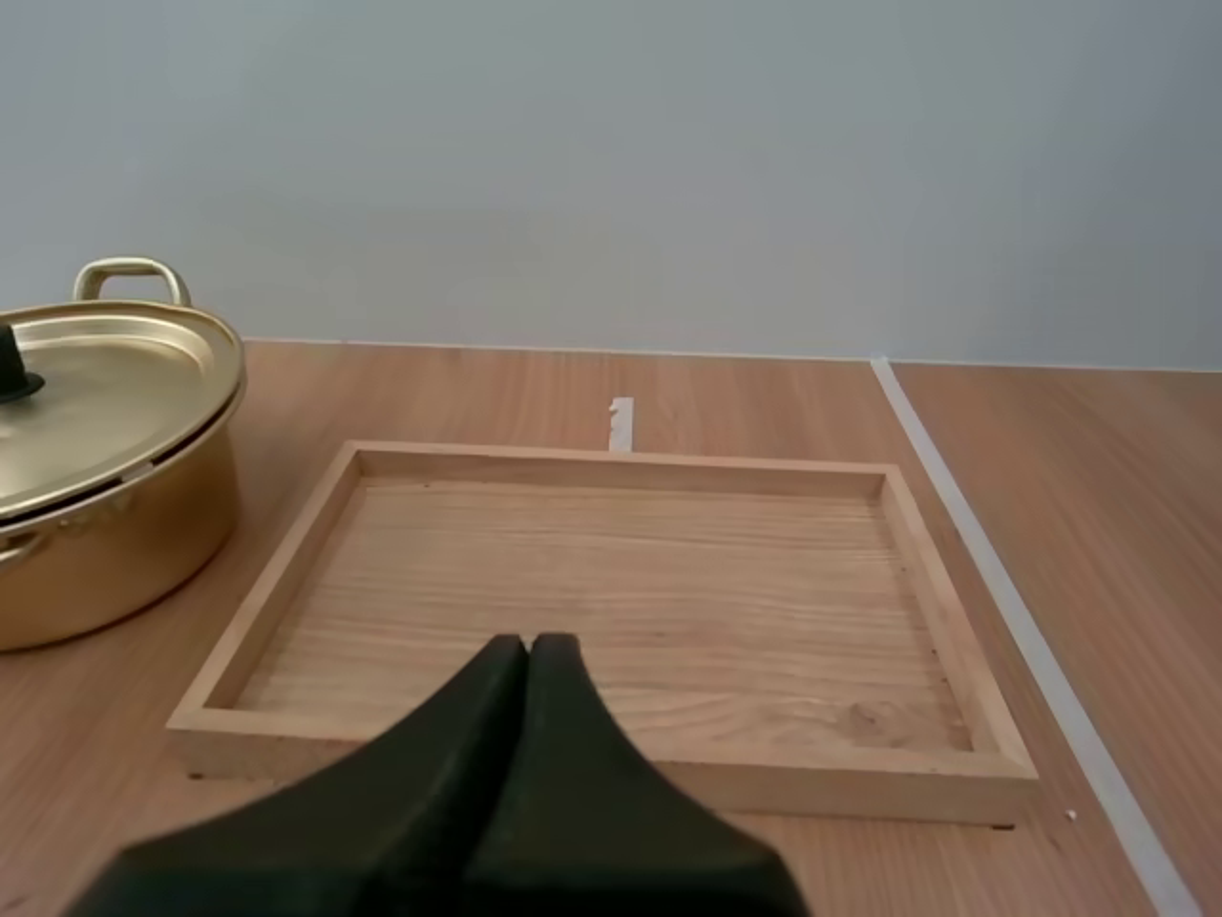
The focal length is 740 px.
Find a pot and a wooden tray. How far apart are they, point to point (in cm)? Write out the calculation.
Pot: at (121, 390), depth: about 28.7 cm
Wooden tray: at (766, 612), depth: about 28.5 cm
Offset in the image plane: about 26.6 cm
Depth offset = 28.7 - 28.5 = 0.2 cm
Total distance = sqrt(offset in the image plane^2 + depth offset^2) = sqrt(26.6^2 + 0.2^2) = 26.6 cm
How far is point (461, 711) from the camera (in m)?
0.086
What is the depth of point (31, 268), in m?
0.463
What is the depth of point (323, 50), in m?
0.379
